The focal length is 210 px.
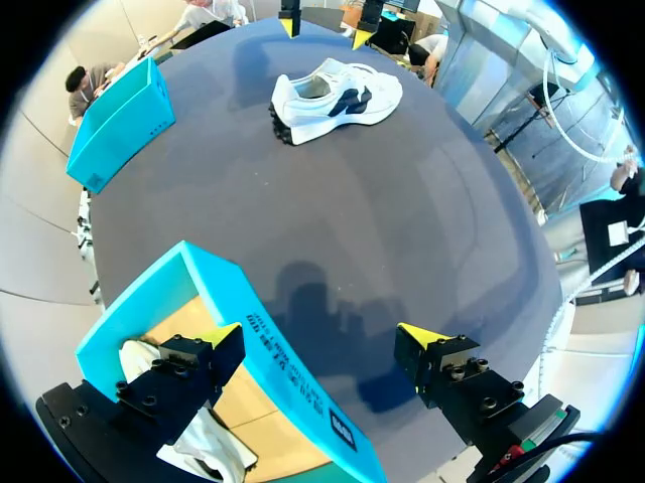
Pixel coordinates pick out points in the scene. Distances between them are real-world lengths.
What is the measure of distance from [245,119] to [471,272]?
0.52m

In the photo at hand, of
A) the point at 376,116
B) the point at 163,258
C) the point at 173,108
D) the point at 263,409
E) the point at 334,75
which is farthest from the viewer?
the point at 173,108

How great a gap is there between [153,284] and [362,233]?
27.9 cm

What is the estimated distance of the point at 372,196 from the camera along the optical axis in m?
0.33

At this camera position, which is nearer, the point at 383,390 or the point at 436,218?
the point at 383,390

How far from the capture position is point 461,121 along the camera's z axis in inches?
15.54

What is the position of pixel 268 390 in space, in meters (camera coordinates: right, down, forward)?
(-0.040, 0.111, 0.133)

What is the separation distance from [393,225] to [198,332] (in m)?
0.34

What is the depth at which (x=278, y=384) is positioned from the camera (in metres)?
0.15

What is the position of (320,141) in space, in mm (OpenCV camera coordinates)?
(0, -189, 350)

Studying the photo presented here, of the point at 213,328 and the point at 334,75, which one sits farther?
the point at 334,75

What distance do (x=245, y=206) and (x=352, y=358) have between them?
279 millimetres

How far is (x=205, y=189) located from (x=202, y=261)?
20.7 cm

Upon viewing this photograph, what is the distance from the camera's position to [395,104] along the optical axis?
34.8cm

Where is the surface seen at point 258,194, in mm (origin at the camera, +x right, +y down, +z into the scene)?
(-99, -82, 322)

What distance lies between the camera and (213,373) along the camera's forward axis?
6.8cm

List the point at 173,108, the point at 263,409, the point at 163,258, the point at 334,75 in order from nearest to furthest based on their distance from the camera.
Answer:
the point at 163,258 < the point at 263,409 < the point at 334,75 < the point at 173,108

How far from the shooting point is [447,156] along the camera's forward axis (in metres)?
0.36

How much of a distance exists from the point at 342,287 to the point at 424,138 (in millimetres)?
349

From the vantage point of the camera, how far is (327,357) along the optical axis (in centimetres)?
27.0

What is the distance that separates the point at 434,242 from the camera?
1.034 feet

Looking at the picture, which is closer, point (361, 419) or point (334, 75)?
point (361, 419)

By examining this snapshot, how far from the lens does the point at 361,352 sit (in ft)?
0.90
